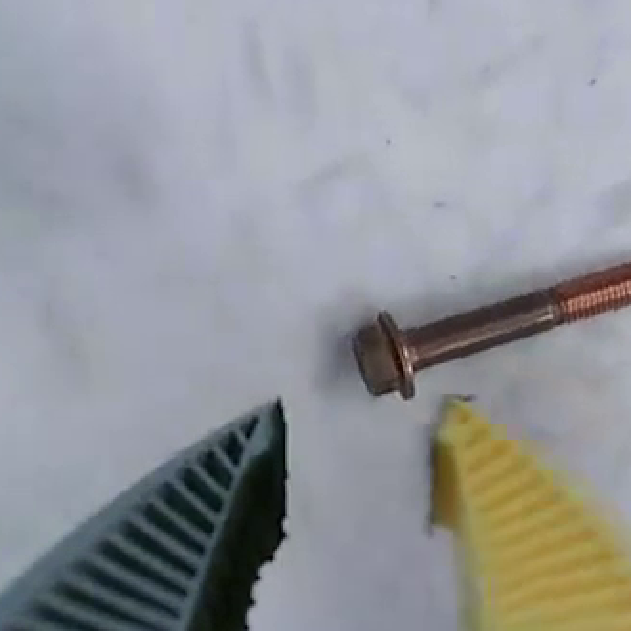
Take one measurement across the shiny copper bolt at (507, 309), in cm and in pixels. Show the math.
Actual span ≈ 5.9 cm
Edge pixels: (359, 370), (612, 266)
Span in the image = √((612 - 359)² + (370 - 266)²) = 274 px
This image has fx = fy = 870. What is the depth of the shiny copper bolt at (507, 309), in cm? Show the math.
Depth = focal length · actual span / span in the image = 870 · 5.9 / 274 = 18.7 cm
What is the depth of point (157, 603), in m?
0.087
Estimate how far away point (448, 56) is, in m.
0.180
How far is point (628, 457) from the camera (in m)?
0.207
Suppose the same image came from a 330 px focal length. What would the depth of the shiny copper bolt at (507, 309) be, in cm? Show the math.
Depth = focal length · actual span / span in the image = 330 · 5.9 / 274 = 7.1 cm
